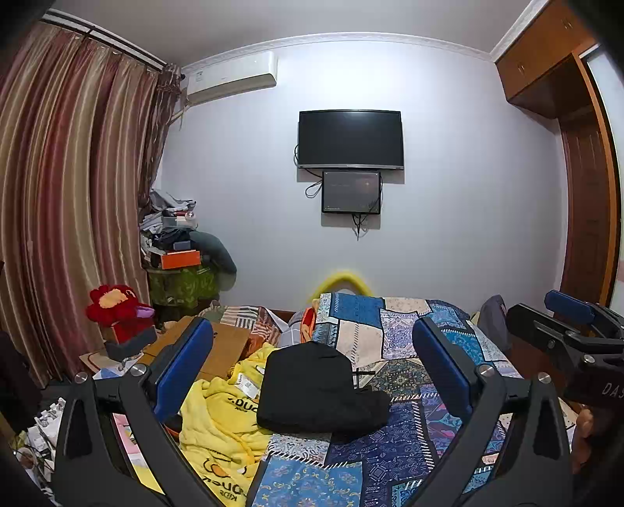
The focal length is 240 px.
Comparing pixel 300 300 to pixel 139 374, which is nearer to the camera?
pixel 139 374

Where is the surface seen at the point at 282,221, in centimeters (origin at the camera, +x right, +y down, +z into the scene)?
(-20.9, -22.6, 170.3)

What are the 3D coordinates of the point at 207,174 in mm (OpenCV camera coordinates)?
(-856, -639, 1745)

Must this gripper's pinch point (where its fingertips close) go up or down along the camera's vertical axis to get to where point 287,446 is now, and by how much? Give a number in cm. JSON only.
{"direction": "down", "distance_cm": 34.4}

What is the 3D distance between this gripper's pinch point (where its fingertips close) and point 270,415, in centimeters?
39.9

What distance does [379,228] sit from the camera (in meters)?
1.597

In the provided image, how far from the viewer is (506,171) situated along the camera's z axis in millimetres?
1332

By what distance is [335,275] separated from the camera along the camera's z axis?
1.698m

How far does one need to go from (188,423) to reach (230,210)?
160.3cm

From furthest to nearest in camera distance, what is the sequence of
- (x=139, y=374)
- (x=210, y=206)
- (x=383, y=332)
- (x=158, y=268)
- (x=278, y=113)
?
(x=210, y=206) → (x=278, y=113) → (x=158, y=268) → (x=383, y=332) → (x=139, y=374)

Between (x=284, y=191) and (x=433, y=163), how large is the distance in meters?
1.097

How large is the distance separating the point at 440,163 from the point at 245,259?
1.631m

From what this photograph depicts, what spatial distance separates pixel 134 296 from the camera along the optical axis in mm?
896

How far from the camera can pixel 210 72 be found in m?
1.463

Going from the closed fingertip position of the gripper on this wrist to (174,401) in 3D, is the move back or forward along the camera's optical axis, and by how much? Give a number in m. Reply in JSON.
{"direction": "back", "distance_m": 0.060}

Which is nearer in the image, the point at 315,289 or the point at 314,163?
the point at 314,163

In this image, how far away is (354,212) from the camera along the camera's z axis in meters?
1.540

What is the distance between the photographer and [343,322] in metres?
0.803

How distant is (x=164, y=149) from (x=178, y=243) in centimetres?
113.5

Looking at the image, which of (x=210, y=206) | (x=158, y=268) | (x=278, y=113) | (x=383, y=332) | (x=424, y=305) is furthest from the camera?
(x=210, y=206)

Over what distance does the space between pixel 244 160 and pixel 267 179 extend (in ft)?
0.824

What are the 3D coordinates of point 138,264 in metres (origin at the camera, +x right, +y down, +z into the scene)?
(-1.248, 0.083, 1.387)

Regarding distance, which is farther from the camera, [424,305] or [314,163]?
[314,163]

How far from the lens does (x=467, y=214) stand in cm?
145.6

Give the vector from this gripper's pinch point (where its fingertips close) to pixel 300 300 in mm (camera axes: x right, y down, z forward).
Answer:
(-83, 324, 1647)

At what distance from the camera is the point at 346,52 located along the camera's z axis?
1388 mm

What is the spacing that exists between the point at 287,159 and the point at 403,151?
819mm
